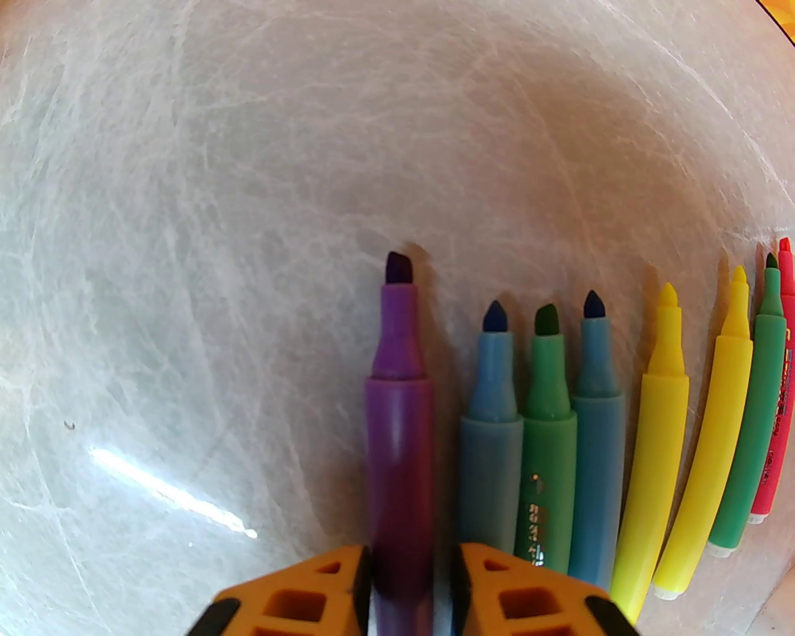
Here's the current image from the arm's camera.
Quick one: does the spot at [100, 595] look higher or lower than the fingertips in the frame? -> The spot at [100, 595] is lower in the frame.
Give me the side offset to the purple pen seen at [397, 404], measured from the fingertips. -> Something like 0.3 centimetres left.
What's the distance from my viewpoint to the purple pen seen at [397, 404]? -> 8.2 centimetres or so.
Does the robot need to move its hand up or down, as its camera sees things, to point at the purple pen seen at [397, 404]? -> Up, as the camera sees it.
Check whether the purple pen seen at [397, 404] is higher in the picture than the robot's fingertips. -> Yes.
